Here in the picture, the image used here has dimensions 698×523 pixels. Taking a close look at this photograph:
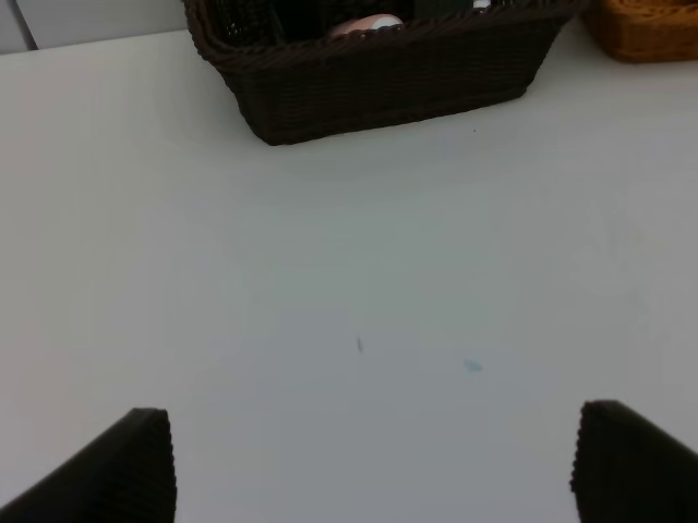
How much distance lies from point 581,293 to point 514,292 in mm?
41

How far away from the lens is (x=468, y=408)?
35.8 centimetres

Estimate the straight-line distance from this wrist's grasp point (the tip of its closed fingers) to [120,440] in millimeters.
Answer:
45

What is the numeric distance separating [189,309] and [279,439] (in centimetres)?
10.8

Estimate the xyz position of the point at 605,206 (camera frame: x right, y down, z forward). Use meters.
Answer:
(0.174, -0.041, 0.461)

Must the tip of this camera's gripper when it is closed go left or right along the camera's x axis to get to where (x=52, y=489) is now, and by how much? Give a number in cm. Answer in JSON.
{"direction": "left", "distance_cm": 4.4}

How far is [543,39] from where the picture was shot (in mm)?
481

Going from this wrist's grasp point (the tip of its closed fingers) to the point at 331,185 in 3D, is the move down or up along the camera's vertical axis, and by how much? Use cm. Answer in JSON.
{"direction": "up", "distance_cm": 8.8}

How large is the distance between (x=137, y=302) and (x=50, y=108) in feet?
0.77

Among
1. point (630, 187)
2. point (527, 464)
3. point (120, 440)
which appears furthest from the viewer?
point (630, 187)

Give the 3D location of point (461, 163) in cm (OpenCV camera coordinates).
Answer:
(8.0, -7.6, 49.4)

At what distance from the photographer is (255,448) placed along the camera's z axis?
344 mm

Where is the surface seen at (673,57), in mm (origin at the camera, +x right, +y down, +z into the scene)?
(273, -179, 572)

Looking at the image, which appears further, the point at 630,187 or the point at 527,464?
the point at 630,187

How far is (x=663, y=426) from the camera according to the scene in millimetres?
353

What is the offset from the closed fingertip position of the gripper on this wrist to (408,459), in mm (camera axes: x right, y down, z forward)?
(24, 69, 215)

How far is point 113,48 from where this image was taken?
603 millimetres

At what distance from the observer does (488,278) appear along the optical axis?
41.9 centimetres

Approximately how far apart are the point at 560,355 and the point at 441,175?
0.17m

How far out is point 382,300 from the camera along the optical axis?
0.41 m

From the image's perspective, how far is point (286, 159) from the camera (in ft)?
1.64

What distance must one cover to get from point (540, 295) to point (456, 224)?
0.08 meters

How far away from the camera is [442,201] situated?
0.47 m

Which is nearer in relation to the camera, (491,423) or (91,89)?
(491,423)

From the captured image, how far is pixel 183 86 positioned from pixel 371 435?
1.180 ft

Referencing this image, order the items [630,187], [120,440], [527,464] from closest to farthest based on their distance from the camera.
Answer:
1. [120,440]
2. [527,464]
3. [630,187]
